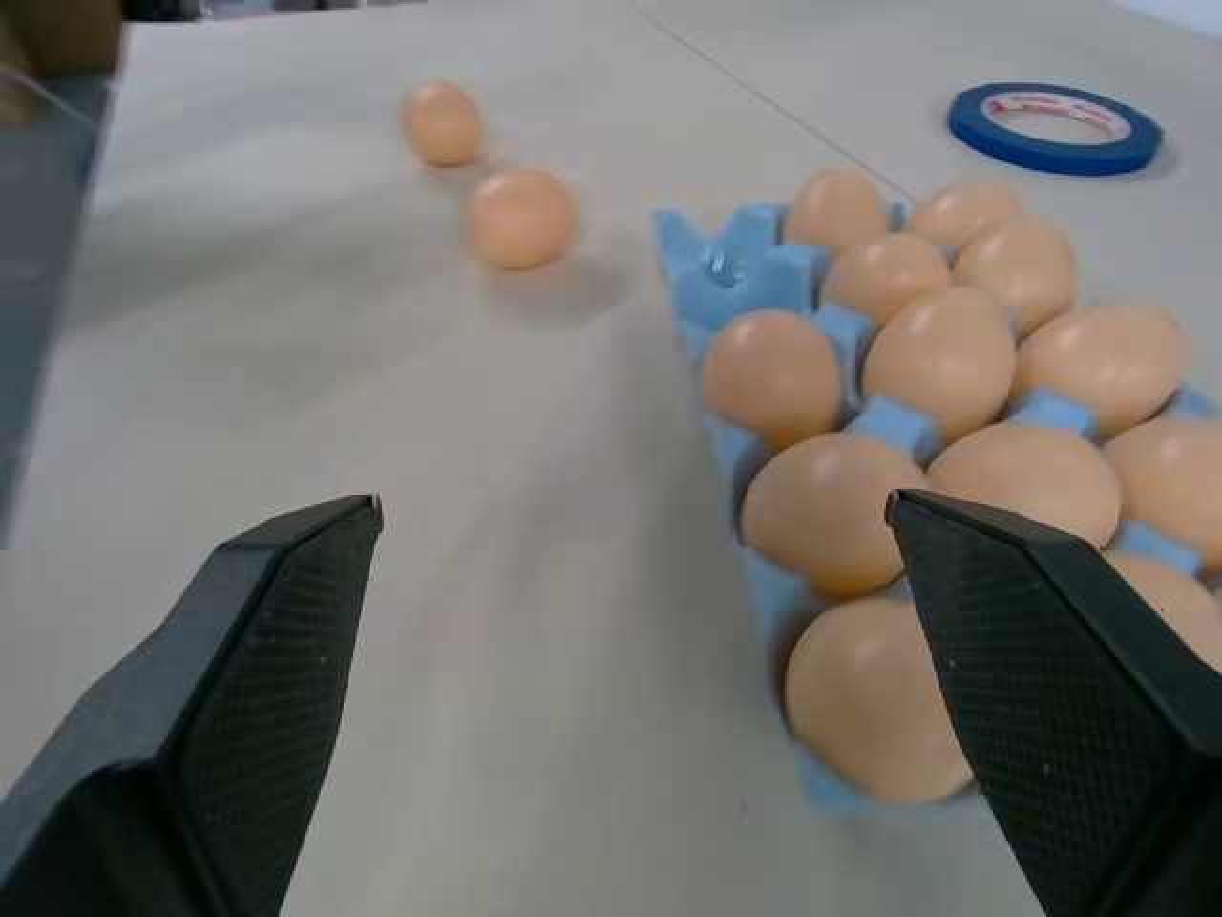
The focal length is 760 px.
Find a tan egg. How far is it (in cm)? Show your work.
Position in the image: (837, 707)
Edges: (833, 608), (899, 803)
Size in pixels = sqrt((899 - 833)^2 + (803 - 608)^2) = 206 px
Physical size ≈ 4.3 cm
Distance = focal length * physical size / size in pixels = 760 * 4.3 / 206 = 15.9 cm
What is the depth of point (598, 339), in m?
0.30
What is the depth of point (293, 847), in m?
0.07
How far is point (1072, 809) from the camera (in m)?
0.07
